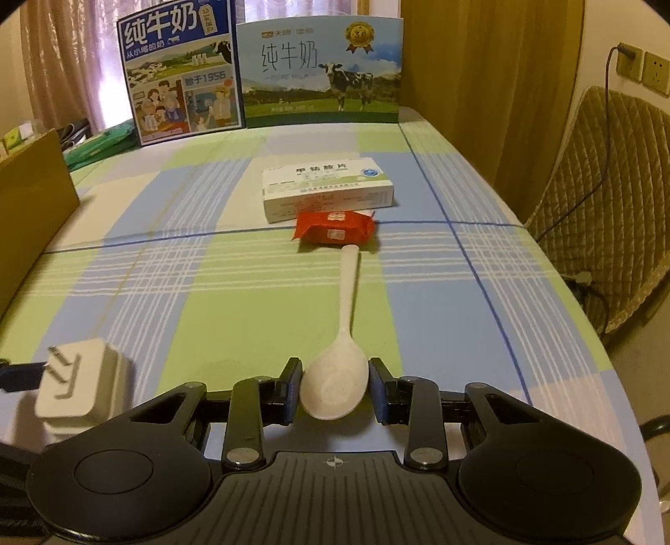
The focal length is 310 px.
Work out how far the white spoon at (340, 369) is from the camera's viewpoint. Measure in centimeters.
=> 14.9 centimeters
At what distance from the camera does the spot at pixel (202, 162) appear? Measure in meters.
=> 0.401 meters
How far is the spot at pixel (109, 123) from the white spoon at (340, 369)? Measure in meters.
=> 1.773 meters
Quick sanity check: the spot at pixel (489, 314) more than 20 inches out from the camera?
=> no
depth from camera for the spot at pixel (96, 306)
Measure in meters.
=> 0.214 meters
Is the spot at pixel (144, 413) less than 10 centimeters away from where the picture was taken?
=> yes
